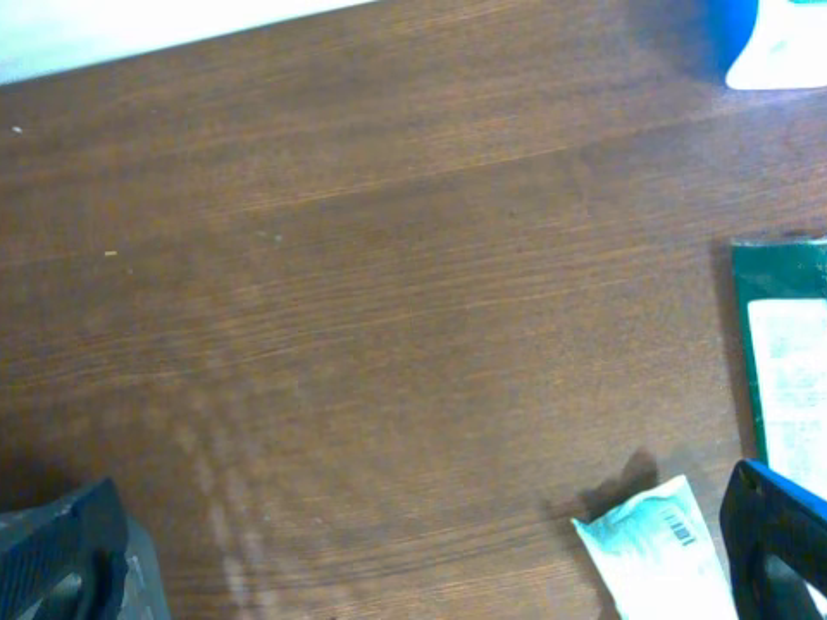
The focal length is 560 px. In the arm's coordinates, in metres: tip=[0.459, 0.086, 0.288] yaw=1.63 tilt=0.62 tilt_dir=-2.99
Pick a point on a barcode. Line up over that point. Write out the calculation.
Barcode: pixel (677, 526)
Where the gripper would land: (433, 428)
Error right in the picture ≈ 0.153 m
Error up in the picture ≈ -0.057 m
Picture right, in the arm's axes = (cos(yaw), sin(yaw)) = (cos(1.63), sin(1.63)) = (-0.059, 0.998)
Picture up, in the arm's axes = (-sin(yaw), cos(yaw)) = (-0.998, -0.059)
Move = error right × picture right + error up × picture up = 0.153 × (-0.059, 0.998) + (-0.057) × (-0.998, -0.059) = (0.048, 0.156) m
Target = tip + move = (0.459, 0.086) + (0.048, 0.156) = (0.507, 0.242) m
Length of the move = √(0.048² + 0.156²) = 0.163 m
Lined up before moving (within 0.02 m)? 0.163 ≥ 0.02, so no
